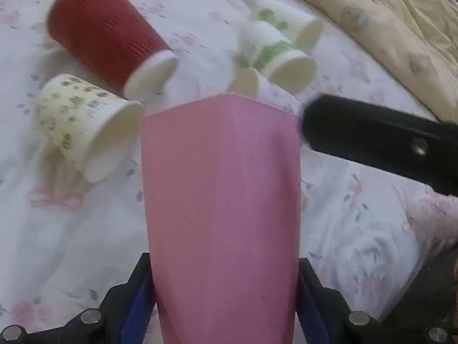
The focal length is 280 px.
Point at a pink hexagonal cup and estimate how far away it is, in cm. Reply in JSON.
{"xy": [221, 159], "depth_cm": 8.6}
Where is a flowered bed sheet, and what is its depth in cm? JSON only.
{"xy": [3, 236], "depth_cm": 17.0}
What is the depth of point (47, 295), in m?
0.168
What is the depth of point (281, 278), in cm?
9.4
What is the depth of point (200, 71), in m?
0.293
